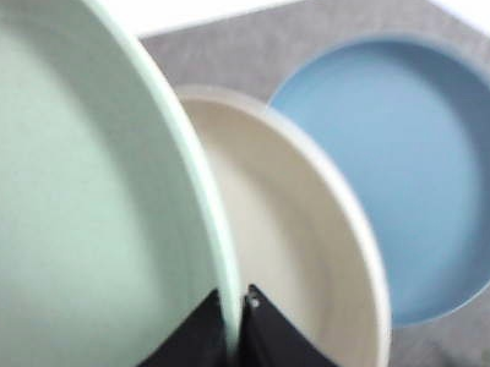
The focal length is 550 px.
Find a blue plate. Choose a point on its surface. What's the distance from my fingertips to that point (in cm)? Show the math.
Where the fingertips would meet: pixel (235, 304), depth ≈ 13.3 cm
Blue plate: pixel (420, 135), depth ≈ 39.3 cm
Ahead = object depth - fingertip depth = 39.3 - 13.3 = 26.0 cm
Right of the fingertips ≈ 13.0 cm
Down from the fingertips ≈ -6.7 cm
Total distance = sqrt(ahead^2 + right^2 + down^2) = sqrt(26.0^2 + 13.0^2 + (-6.7)^2) = 29.8 cm
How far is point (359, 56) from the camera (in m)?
0.40
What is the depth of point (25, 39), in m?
0.15
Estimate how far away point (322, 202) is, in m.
0.24
